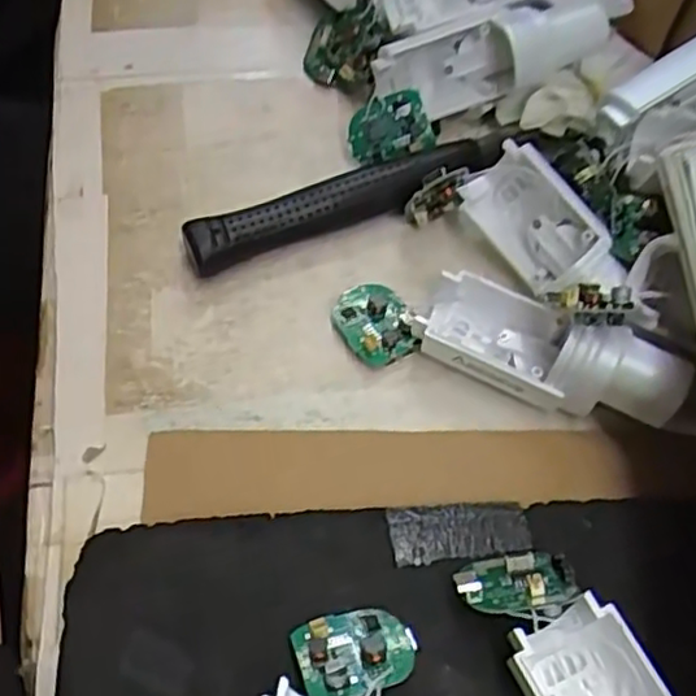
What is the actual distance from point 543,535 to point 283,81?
23.8 cm

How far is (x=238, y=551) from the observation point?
25.8cm

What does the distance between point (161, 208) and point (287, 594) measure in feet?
0.558

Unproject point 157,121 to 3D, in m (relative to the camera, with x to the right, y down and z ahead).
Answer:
(-0.085, -0.101, 0.364)

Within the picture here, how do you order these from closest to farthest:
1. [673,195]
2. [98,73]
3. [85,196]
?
[673,195] → [85,196] → [98,73]

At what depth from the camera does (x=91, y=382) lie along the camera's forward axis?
296mm

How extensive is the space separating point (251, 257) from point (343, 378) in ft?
0.215

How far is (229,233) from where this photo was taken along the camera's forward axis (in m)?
0.316

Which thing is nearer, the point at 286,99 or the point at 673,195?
the point at 673,195

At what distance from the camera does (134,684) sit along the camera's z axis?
0.765 ft

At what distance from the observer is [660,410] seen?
0.274m

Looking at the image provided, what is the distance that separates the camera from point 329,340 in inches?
12.29

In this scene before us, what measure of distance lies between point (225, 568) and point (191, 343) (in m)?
0.091

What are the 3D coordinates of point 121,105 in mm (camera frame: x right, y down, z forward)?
(-102, -109, 367)

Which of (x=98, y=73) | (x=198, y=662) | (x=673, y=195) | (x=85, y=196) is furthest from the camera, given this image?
(x=98, y=73)

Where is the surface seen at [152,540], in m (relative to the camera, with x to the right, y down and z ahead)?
(-0.063, 0.062, 0.257)

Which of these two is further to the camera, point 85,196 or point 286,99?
point 286,99

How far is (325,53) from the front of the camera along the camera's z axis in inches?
14.95

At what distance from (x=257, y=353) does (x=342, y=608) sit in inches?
4.06

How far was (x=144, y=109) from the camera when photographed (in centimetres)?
36.7

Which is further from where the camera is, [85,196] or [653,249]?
[85,196]

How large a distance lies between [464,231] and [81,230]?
0.521 feet

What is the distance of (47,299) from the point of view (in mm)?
313
